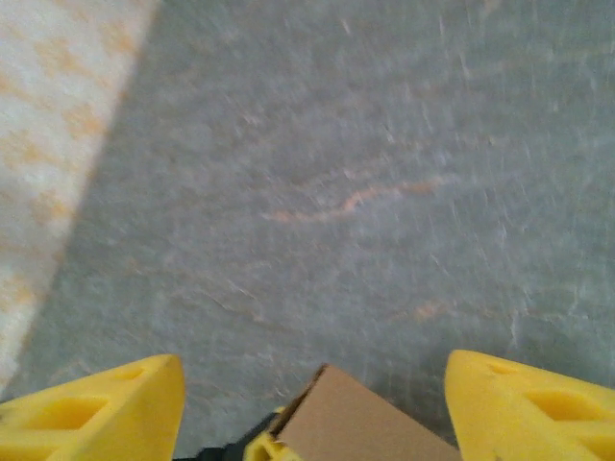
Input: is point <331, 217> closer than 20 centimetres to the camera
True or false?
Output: False
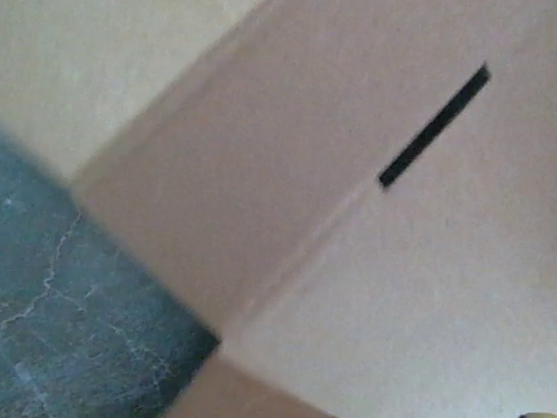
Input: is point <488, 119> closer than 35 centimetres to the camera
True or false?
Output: True
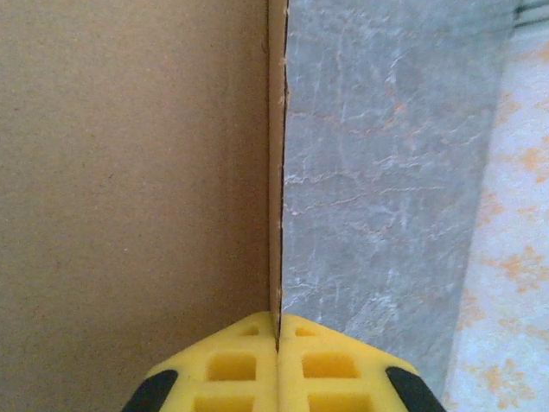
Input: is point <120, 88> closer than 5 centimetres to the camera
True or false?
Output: False
